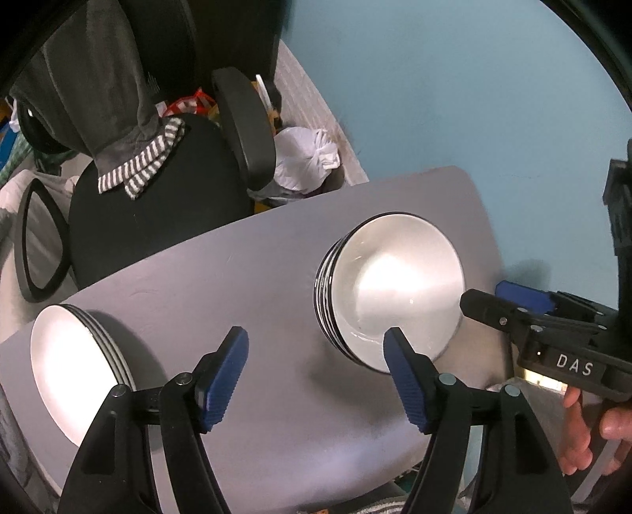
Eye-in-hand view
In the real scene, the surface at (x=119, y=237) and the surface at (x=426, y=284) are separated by 54.5 cm, point to point.
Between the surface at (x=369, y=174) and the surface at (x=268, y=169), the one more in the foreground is the surface at (x=268, y=169).
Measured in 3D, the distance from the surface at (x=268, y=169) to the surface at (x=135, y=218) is 32.5 cm.
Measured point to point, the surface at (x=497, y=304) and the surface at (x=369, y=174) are 50.9 cm apart.
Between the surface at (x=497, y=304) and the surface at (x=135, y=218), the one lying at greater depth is the surface at (x=135, y=218).
